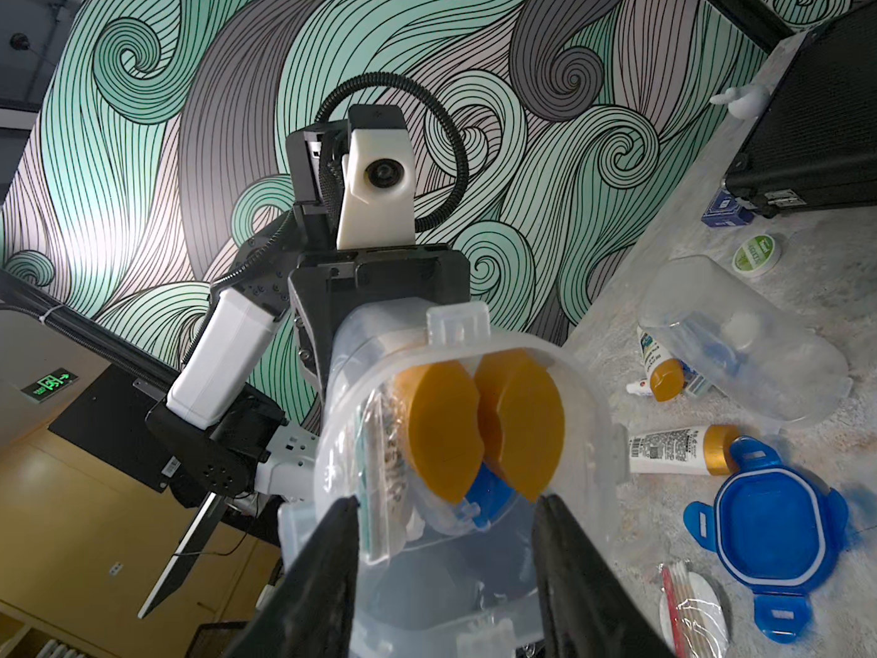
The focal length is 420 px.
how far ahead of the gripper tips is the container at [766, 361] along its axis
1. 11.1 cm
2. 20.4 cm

2

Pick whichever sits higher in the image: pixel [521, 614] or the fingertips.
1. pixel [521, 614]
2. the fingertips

2

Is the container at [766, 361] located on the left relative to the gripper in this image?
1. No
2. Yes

1

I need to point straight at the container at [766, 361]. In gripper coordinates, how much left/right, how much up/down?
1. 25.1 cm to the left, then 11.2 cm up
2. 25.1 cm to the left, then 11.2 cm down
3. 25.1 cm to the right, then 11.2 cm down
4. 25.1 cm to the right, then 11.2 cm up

3

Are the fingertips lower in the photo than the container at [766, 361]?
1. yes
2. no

1

